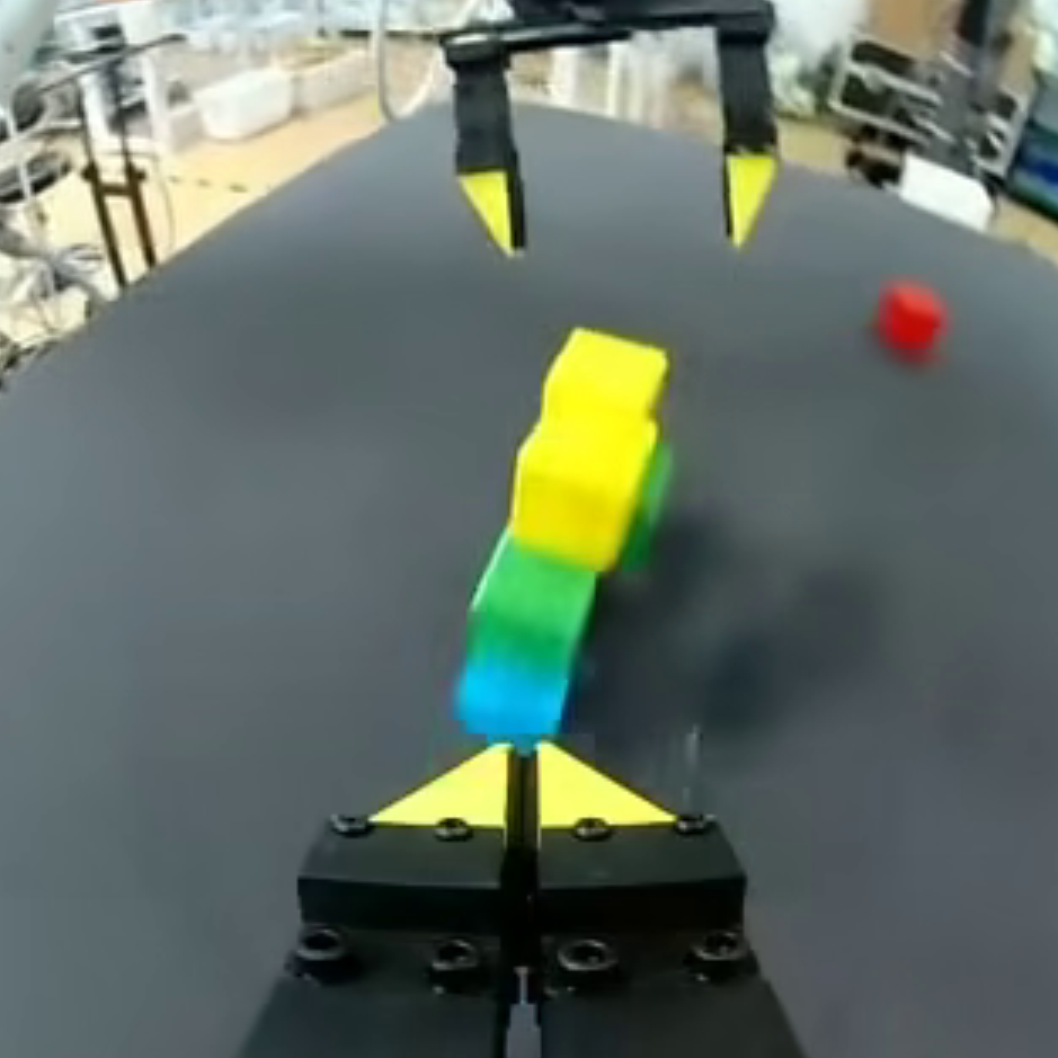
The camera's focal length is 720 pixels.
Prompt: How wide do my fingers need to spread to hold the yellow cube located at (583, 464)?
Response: 3.1 cm

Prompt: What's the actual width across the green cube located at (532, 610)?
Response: 3.0 cm

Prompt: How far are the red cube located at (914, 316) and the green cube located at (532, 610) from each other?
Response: 31.9 cm

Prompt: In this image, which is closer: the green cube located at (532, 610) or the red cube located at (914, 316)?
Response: The green cube

